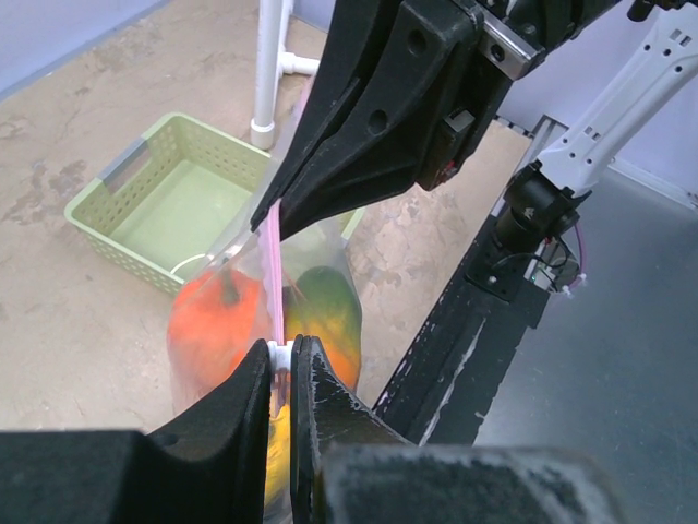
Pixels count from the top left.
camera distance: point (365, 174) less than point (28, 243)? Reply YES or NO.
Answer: YES
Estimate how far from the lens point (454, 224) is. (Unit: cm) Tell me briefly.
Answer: Estimated at 69.8 cm.
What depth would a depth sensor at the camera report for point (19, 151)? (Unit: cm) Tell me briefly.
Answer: Roughly 62.9 cm.
